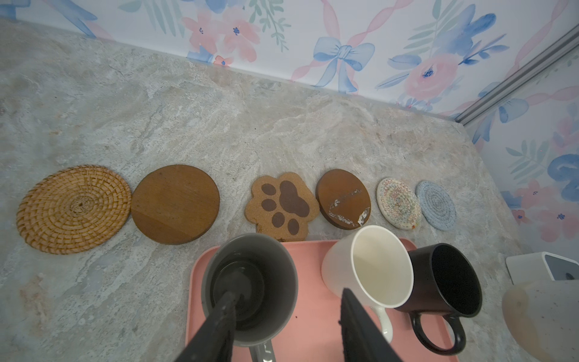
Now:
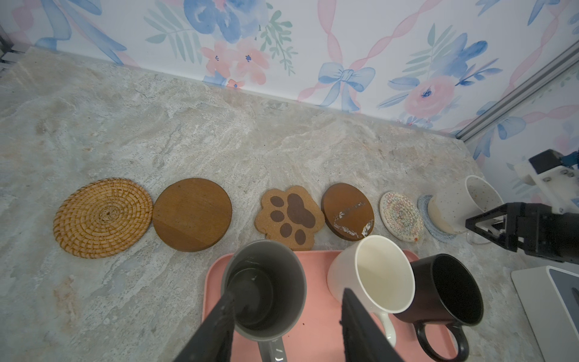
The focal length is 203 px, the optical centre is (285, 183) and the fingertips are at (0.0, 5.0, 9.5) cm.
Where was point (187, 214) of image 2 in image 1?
[169, 204]
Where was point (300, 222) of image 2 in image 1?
[293, 211]
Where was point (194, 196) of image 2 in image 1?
[178, 185]
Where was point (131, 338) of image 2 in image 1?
[109, 338]
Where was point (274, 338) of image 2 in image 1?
[265, 341]
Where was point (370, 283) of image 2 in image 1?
[366, 276]
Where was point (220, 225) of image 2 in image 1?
[207, 216]
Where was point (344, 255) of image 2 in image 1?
[340, 245]
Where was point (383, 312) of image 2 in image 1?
[380, 306]
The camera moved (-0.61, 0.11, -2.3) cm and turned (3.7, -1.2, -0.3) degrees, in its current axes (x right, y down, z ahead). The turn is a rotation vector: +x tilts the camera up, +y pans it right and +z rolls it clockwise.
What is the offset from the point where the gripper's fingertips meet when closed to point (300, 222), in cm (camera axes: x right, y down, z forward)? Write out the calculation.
In image 1: (293, 211)
Lens distortion: small
With the camera's turn undone = (293, 211) rotated by (-3.7, 1.2, 0.3) degrees = (297, 225)
Disparity in x = 297 - 300 = -3 px, too small to triangulate
Depth ≈ 34.5 cm
Right of the camera ≈ 2.5 cm
Down from the camera ≈ 6.2 cm
From the fingertips = (right, down, depth) - fingertips = (2.5, 6.2, 34.5) - (0.0, 5.0, 9.5) = (2.5, 1.2, 25.0) cm
Would the fingertips close on that exact spot? no
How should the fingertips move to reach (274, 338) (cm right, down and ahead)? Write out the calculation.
In image 1: (265, 341)
Lens distortion: small
With the camera's turn undone = (265, 341) rotated by (-3.7, 1.2, 0.3) degrees = (267, 363)
Disparity in y = 363 - 338 = 25 px
Pixels from centre = 363 - 183 = 180 px
Depth = (focal length · move down - pixels from centre · move ahead) / disparity = (203 · 0.11 - 180 · (-2.3)) / 25 = (22.33 - (-414)) / 25 = 436.33 / 25 = 17.5 cm
Right of the camera ≈ -1.0 cm
Down from the camera ≈ 12.5 cm
From the fingertips = (right, down, depth) - fingertips = (-1.0, 12.5, 17.5) - (0.0, 5.0, 9.5) = (-1.0, 7.5, 8.0) cm
Would the fingertips close on that exact spot? no
